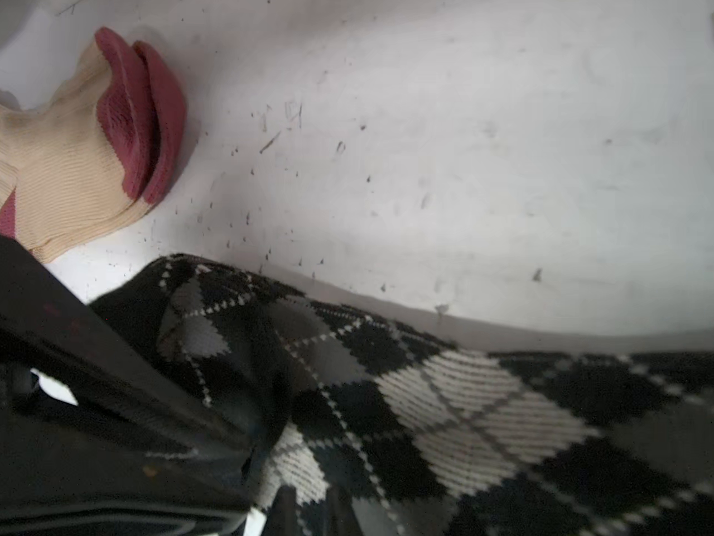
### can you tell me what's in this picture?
a black gripper is at a diamond-patterned knit item on a scuffed white surface, with a folded cream and dark pink sock nearby.

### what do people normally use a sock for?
keeping feet warm and covered

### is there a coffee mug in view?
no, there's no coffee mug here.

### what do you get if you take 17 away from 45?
28

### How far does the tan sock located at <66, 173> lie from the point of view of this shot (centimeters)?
19.3 centimeters

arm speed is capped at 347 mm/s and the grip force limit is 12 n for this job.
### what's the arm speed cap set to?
347 mm/s

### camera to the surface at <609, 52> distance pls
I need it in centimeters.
9.8 centimeters

